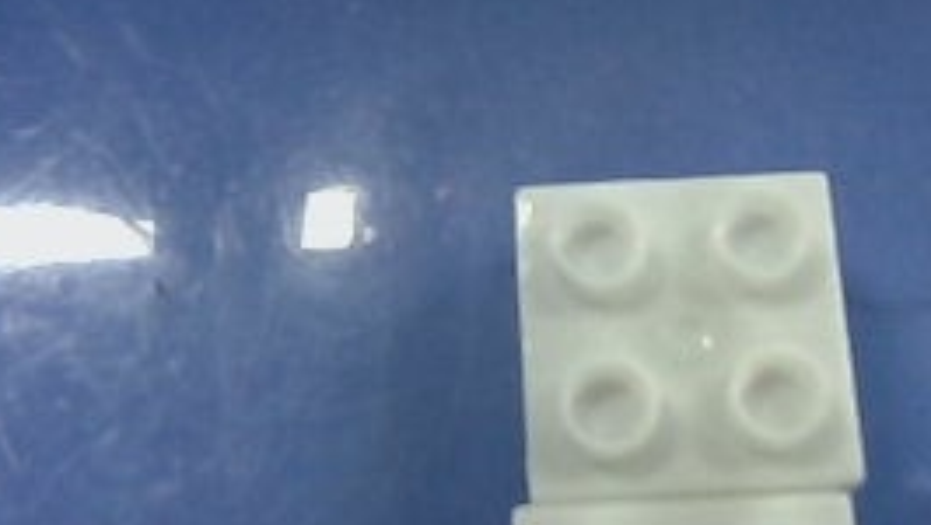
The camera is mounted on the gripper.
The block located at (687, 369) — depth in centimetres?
Roughly 15.8 cm.

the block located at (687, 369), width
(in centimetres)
Roughly 3.2 cm.

